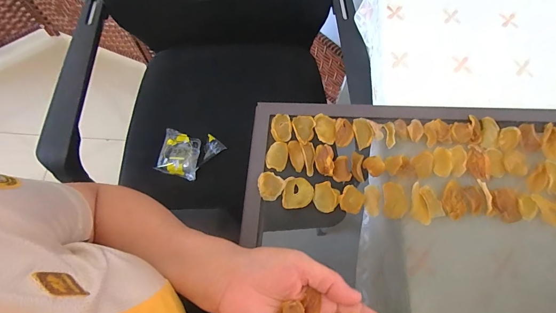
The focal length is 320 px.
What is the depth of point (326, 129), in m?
0.36
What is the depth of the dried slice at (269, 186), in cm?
35.2
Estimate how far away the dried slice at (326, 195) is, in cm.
34.8
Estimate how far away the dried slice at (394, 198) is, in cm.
34.3
